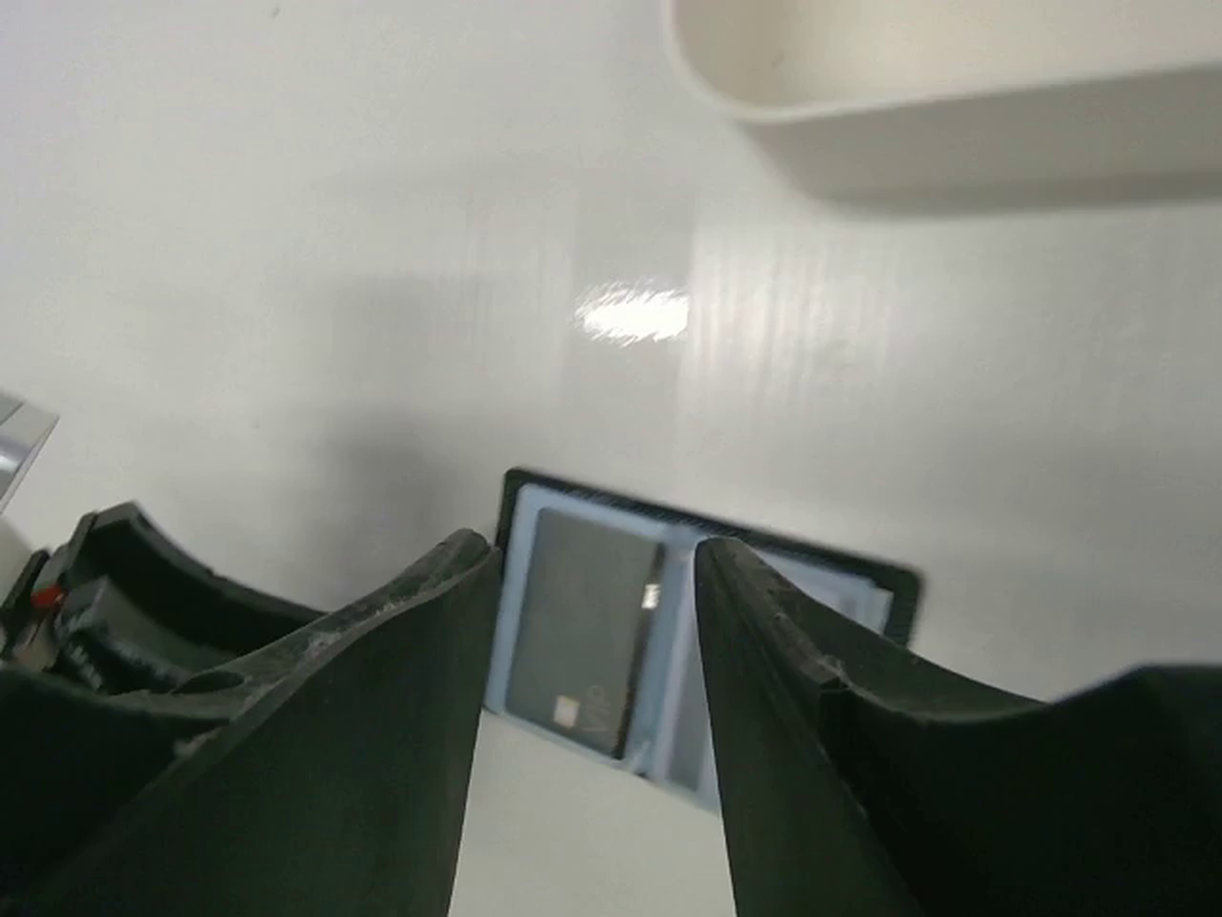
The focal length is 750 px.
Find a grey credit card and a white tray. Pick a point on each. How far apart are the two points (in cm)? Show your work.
Grey credit card: at (592, 581), depth ≈ 28.3 cm
White tray: at (913, 115), depth ≈ 18.9 cm
Gap in the image plane ≈ 15.8 cm
Depth gap = 28.3 - 18.9 = 9.4 cm
Straight-line distance = √(gap in the image plane² + depth gap²) = √(15.8² + 9.4²) = 18.4 cm
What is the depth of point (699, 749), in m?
0.272
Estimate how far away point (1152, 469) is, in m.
0.216
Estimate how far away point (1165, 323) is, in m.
0.211
